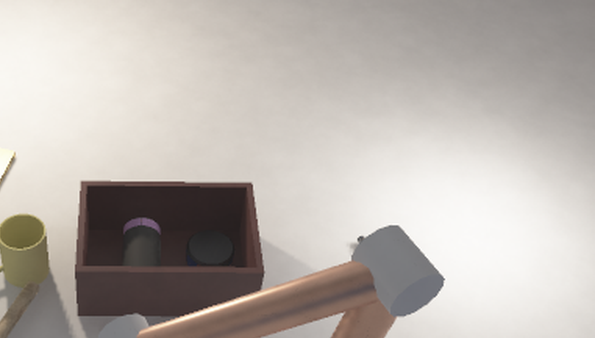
Along the camera's viewing axis, the mug at x=21, y=260 is 4.3 ft out.
distance from the spot at x=13, y=44 to the mug at x=21, y=260 is roughly 2.3 ft
Looking through the camera, the spot at x=469, y=320 is about 4.8 ft away.
The camera sees the spot at x=53, y=279 at a depth of 4.5 ft.
The camera sees the spot at x=91, y=305 at a depth of 4.3 ft.
As far as I can tell, the spot at x=169, y=263 is 4.7 ft from the camera.
The direct distance between the spot at x=149, y=161 and the spot at x=269, y=212 works out to 0.9 ft.
The image puts the spot at x=149, y=161 at a depth of 5.3 ft.
